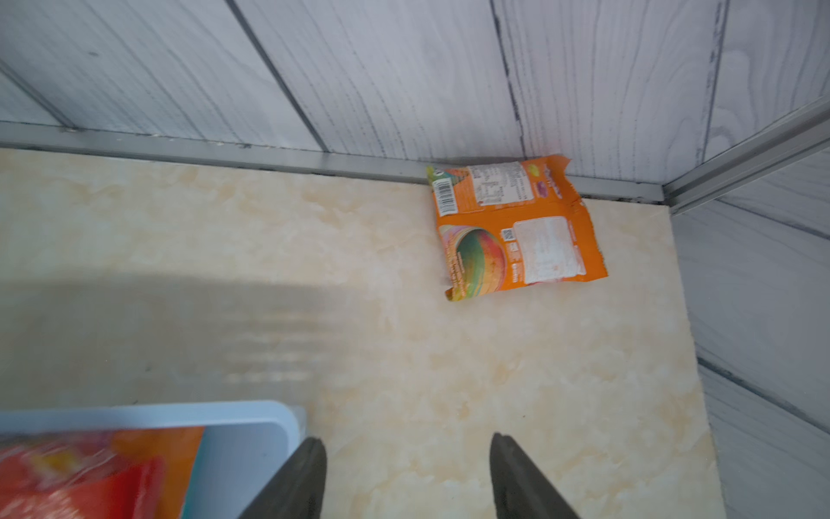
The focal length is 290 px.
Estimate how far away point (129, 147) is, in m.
0.28
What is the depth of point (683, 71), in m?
0.21
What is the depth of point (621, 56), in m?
0.20
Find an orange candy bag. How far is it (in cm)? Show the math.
Position in the image: (517, 229)
Endpoints: (508, 163), (526, 285)
Apparent size = sqrt((526 - 508)^2 + (285 - 163)^2) = 123 px
True size: about 12.2 cm
Depth = focal length * true size / apparent size = 290 * 12.2 / 123 = 28.8 cm
